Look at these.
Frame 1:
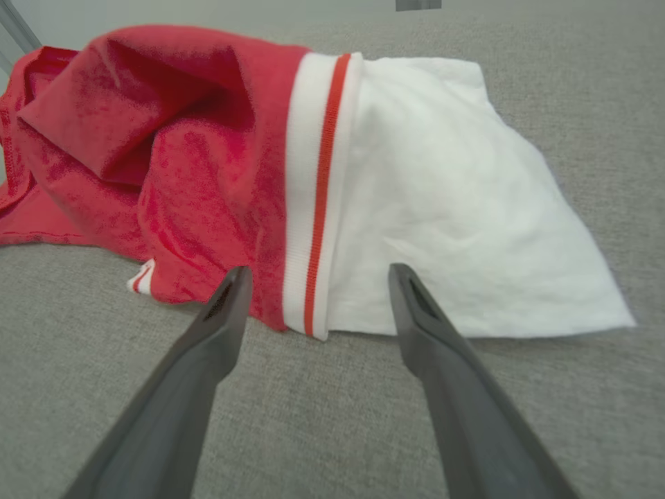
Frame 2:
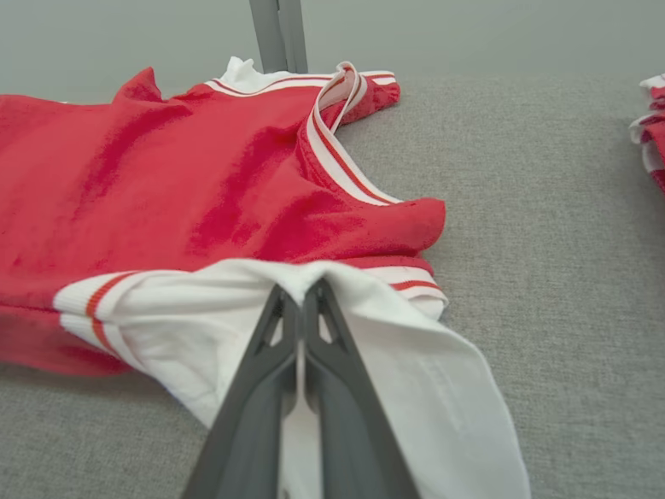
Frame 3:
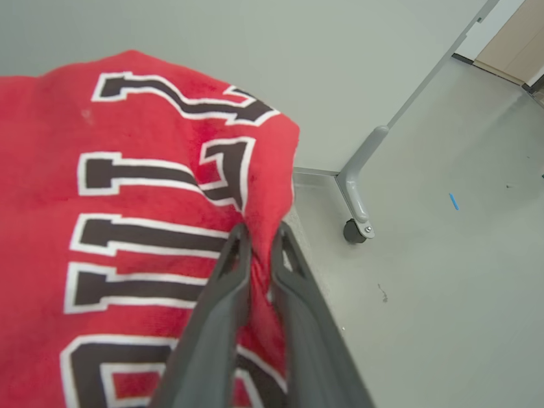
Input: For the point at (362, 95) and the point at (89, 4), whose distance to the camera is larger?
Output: The point at (362, 95).
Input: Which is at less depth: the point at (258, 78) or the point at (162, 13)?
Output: The point at (162, 13).
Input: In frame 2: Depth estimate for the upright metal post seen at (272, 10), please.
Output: 61.0 cm.
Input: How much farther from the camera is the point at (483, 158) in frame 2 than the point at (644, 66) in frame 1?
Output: 7.0 cm.
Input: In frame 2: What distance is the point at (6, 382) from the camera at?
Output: 17.6 cm.
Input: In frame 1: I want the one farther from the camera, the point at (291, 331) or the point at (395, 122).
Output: The point at (291, 331).
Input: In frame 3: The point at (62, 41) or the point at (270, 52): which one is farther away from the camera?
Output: The point at (270, 52).
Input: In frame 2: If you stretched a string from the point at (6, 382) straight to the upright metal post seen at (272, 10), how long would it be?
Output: 60.0 cm.
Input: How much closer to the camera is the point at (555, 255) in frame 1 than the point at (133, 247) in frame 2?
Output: 12.5 cm.
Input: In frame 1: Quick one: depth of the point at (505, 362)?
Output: 11.6 cm.
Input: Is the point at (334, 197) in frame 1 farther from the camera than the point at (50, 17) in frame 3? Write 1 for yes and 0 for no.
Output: 0
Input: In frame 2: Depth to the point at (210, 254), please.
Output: 21.2 cm.
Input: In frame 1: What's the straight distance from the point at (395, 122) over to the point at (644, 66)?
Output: 19.2 cm.
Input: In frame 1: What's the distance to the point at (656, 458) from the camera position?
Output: 9.6 cm.
